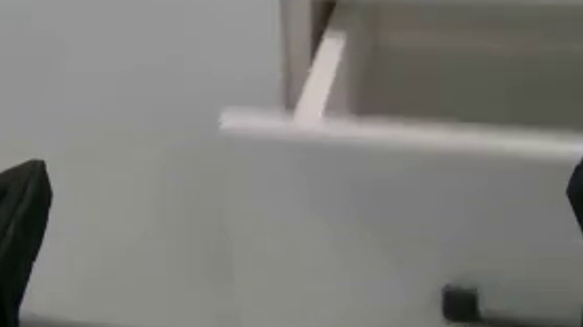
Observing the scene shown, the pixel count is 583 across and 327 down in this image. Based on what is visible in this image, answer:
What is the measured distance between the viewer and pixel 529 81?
28.76 inches

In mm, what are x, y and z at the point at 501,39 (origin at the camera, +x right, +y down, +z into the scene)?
(222, -130, 751)

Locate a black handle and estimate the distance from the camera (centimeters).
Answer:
(529, 319), 42.2 centimeters

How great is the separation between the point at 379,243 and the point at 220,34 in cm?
24.1

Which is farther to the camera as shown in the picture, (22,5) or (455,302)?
(22,5)

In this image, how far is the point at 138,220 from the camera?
2.283 feet

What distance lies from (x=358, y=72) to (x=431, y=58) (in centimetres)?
16.0

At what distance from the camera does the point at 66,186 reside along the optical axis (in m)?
0.688

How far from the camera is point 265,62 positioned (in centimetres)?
57.2

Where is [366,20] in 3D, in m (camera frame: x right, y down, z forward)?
(0.065, -0.124, 0.622)

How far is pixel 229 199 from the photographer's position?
0.416m

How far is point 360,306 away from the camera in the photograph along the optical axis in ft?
1.472

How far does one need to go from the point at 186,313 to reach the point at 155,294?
1.63 inches

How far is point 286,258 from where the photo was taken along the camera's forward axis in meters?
0.436

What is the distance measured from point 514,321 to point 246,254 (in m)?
0.170

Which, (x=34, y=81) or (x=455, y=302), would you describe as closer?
(x=455, y=302)

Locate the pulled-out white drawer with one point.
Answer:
(546, 237)

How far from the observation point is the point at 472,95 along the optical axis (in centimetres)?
72.0
